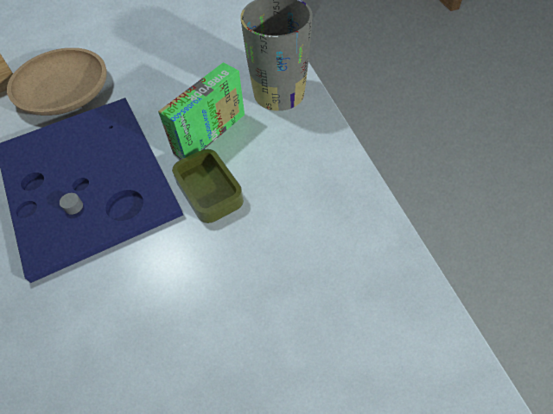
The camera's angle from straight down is 34°.
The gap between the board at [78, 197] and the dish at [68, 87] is 0.3 inches.
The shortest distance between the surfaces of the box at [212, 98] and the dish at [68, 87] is 4.9 inches.
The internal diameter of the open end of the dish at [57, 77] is 4.1 inches.
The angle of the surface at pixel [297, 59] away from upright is 3°.
